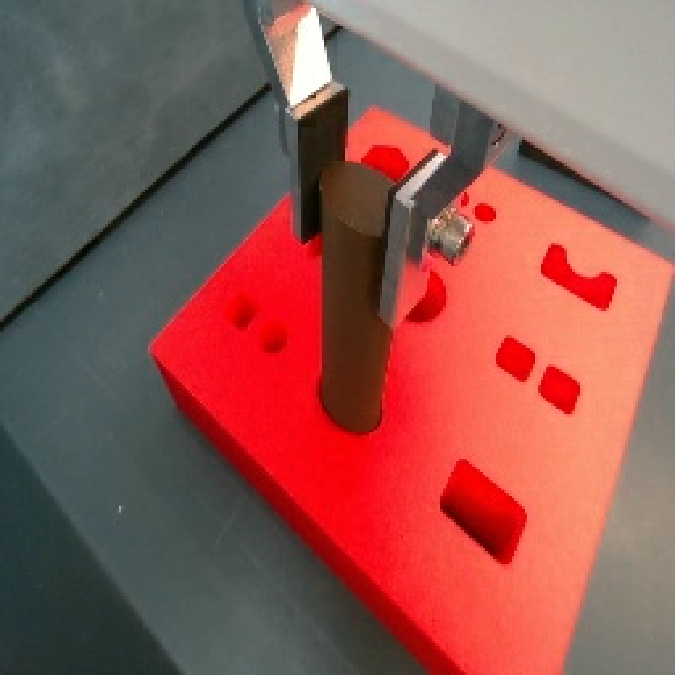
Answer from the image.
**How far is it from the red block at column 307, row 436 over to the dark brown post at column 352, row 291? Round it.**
~3 inches

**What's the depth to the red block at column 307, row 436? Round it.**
~8 inches

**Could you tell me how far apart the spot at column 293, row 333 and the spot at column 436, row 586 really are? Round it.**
~5 inches

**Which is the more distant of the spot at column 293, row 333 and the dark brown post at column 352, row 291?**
The spot at column 293, row 333

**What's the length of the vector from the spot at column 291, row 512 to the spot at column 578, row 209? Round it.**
~12 inches

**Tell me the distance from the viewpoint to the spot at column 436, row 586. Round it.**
~7 inches

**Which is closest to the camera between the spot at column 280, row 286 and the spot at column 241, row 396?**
The spot at column 241, row 396

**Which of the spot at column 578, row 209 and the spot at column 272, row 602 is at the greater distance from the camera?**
The spot at column 578, row 209

